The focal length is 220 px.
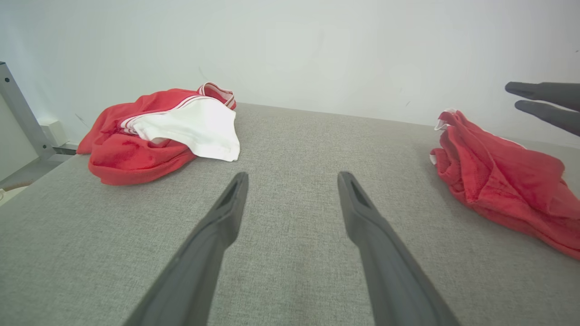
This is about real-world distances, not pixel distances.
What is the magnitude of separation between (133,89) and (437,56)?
85.7 centimetres

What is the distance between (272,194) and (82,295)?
0.179 meters

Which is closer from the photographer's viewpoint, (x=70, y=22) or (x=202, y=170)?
(x=202, y=170)

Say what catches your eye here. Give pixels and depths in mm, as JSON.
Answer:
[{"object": "garment", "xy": [498, 180], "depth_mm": 215}]

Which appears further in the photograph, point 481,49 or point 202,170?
point 481,49

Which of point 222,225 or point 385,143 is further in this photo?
point 385,143

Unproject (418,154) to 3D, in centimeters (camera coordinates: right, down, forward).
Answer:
(19.7, -2.9, 33.5)

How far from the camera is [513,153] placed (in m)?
0.227

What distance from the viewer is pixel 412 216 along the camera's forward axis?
233 mm

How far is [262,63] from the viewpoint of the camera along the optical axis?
0.590 meters

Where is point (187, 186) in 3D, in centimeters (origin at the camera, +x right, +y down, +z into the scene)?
(-11.6, 1.6, 24.7)

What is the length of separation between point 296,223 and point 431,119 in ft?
1.995

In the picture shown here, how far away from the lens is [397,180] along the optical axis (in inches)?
10.85

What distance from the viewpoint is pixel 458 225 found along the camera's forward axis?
229 millimetres

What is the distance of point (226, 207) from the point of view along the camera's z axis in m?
0.085

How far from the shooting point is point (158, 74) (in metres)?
0.628

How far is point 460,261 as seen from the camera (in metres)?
0.199

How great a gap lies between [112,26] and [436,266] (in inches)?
33.99
